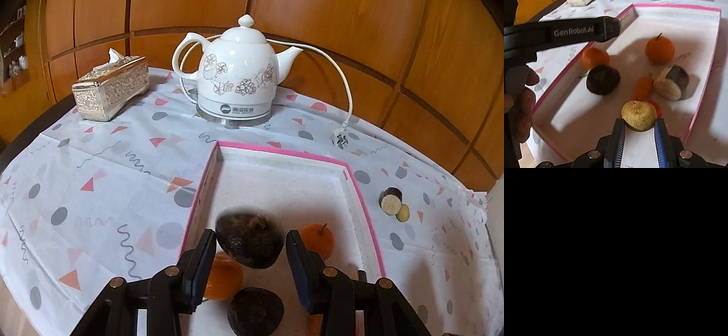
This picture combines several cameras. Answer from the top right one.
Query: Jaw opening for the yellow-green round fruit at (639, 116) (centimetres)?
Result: 2.8 cm
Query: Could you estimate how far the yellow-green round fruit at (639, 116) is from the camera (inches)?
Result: 4.6 in
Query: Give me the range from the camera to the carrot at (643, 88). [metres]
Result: 0.182 m
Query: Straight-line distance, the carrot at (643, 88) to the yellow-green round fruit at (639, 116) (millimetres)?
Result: 68 mm
